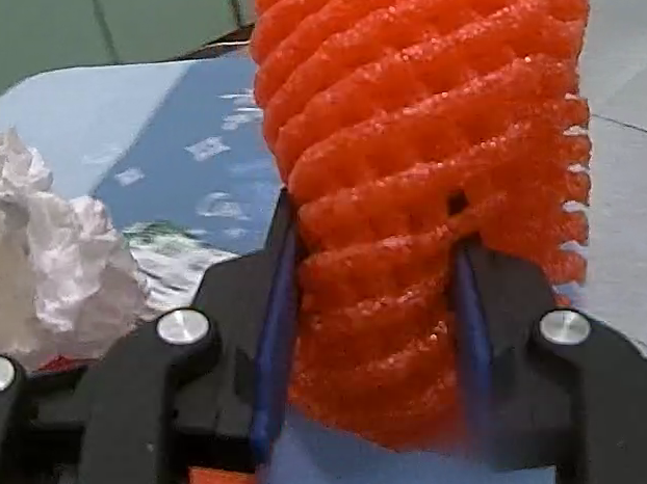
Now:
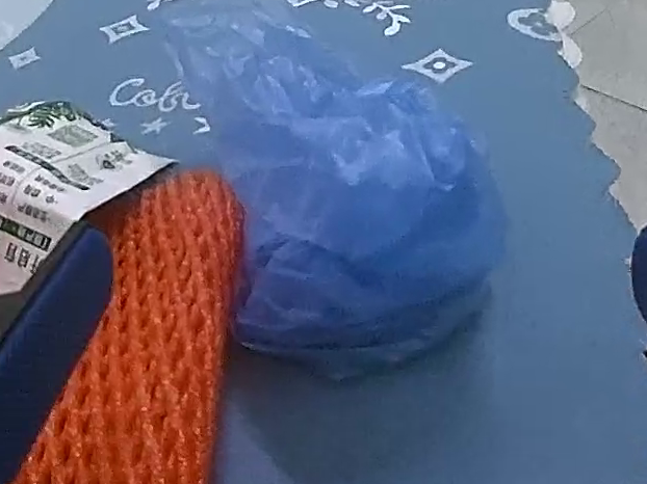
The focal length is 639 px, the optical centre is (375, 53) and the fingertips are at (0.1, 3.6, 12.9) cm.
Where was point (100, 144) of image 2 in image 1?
[192, 253]
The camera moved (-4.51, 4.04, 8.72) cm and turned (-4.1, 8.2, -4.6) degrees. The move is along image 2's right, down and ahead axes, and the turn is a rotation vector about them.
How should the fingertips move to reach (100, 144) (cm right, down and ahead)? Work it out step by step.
Match in image 1: (192, 253)
Lens distortion: too large to triangulate
Depth by eye ~ 20.7 cm
Right of the camera ~ -9.6 cm
Down from the camera ~ 3.2 cm
Offset = (right, down, depth) - fingertips = (-9.6, 3.2, 20.7) - (0.1, 3.6, 12.9) = (-9.7, -0.4, 7.8) cm
Is that point where the fingertips would close? no
